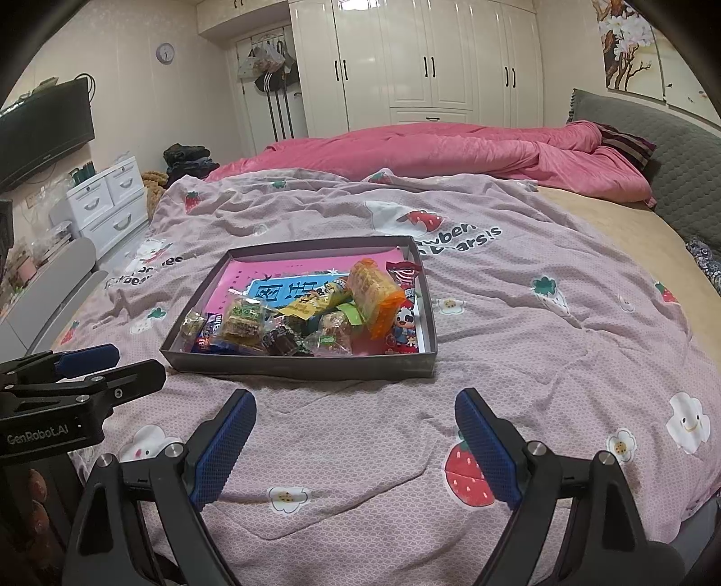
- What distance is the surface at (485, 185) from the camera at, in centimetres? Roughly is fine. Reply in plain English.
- It's 55 centimeters away.
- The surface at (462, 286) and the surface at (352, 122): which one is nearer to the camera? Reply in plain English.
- It looks like the surface at (462, 286) is nearer.
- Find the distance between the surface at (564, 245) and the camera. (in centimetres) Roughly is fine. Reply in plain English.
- Maybe 37 centimeters.
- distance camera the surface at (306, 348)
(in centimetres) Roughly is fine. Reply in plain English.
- About 27 centimeters.
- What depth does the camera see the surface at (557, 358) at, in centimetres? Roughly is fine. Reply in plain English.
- 23 centimeters or so.
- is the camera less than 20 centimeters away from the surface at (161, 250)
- Nope.
